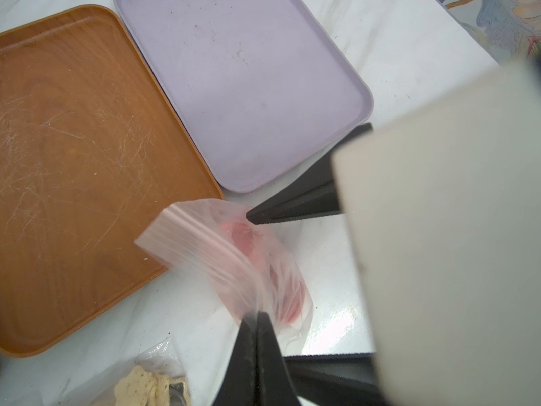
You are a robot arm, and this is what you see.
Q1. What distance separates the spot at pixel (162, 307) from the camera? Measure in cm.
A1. 21.1 cm

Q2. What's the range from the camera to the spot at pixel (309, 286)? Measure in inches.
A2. 9.4 in

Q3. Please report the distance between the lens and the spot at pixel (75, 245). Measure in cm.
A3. 20.8 cm

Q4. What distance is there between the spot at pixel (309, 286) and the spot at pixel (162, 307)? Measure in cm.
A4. 14.4 cm

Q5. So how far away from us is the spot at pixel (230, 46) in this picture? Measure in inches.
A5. 11.1 in

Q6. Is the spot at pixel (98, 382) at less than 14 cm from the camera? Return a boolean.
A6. False

